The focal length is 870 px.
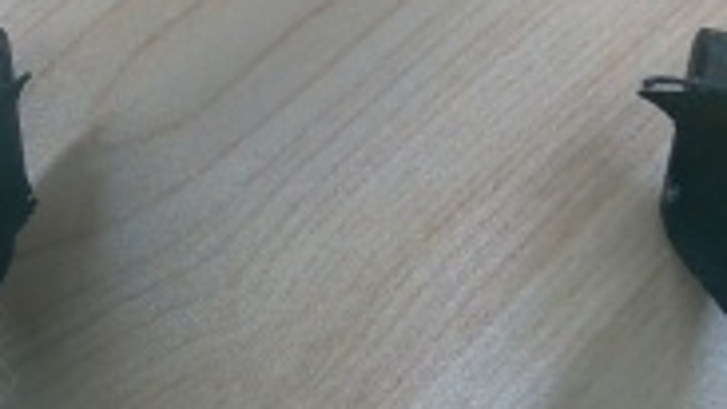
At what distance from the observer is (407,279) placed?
0.106 metres

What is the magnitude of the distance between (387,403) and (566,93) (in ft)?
0.152

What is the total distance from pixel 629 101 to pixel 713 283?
0.031 metres

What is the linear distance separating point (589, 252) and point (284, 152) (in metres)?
0.040

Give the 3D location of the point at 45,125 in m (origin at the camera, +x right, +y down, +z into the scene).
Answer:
(-0.041, -0.010, 0.107)

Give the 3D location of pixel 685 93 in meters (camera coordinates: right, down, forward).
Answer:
(0.032, -0.011, 0.090)

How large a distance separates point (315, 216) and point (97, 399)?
3.3 centimetres

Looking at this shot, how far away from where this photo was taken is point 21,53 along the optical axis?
0.359 feet

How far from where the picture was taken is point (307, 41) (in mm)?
114

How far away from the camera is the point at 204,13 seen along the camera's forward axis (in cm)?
11.3

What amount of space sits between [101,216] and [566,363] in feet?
0.191

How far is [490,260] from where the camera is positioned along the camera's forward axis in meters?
0.108

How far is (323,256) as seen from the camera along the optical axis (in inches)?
4.18

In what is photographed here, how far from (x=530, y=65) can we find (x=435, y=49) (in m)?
0.013

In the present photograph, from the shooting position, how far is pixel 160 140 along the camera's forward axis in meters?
0.108

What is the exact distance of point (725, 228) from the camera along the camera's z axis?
8.7 centimetres

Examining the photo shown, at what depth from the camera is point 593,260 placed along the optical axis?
0.110 metres

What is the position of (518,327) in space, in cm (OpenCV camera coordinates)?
(1.8, 1.4, 10.6)
